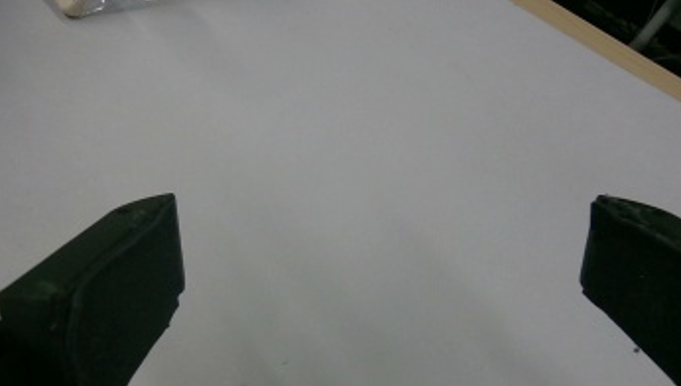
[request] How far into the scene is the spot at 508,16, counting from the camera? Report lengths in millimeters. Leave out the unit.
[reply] 371
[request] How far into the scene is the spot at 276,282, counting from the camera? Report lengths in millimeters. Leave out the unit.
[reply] 190
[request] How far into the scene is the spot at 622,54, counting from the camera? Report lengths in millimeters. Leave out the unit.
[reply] 402
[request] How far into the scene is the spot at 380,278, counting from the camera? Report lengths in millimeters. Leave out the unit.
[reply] 200
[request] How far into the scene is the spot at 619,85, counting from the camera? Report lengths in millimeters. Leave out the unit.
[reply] 330
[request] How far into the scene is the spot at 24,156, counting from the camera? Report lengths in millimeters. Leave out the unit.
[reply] 209
